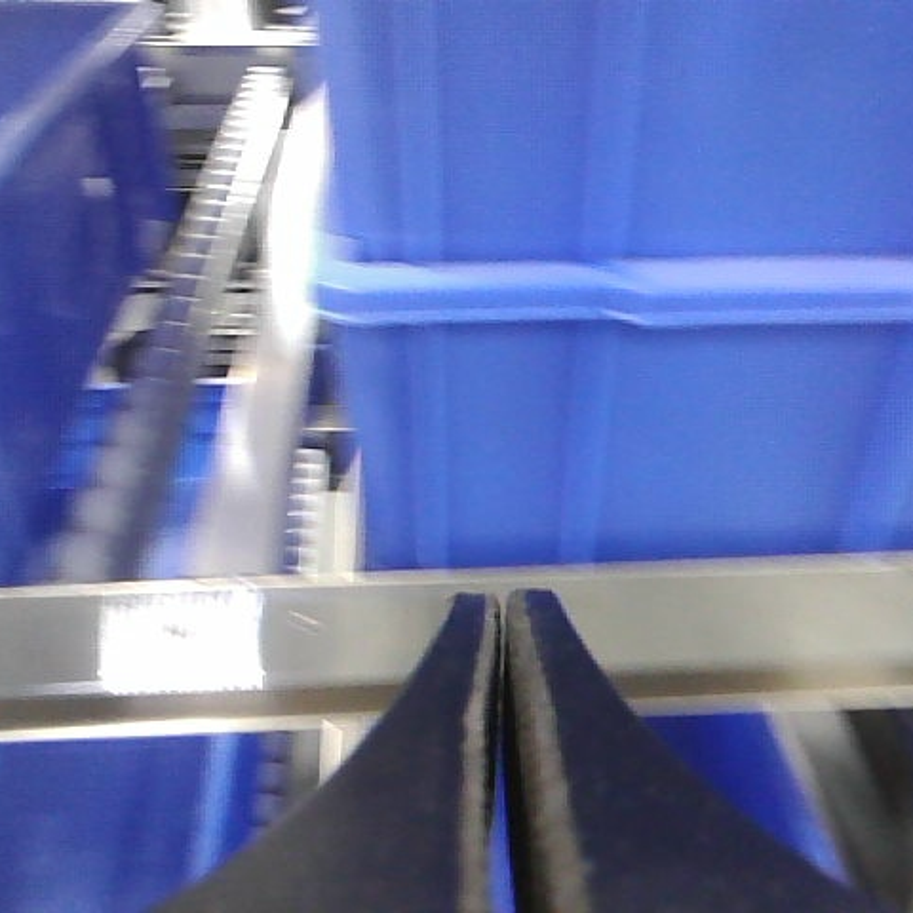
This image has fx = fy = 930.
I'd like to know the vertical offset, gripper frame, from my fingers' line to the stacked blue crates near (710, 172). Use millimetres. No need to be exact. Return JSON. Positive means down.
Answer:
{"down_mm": -32}
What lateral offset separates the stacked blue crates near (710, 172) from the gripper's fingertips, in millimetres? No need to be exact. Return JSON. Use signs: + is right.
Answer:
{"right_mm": 84}
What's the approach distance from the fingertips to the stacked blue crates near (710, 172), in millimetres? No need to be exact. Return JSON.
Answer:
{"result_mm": 272}
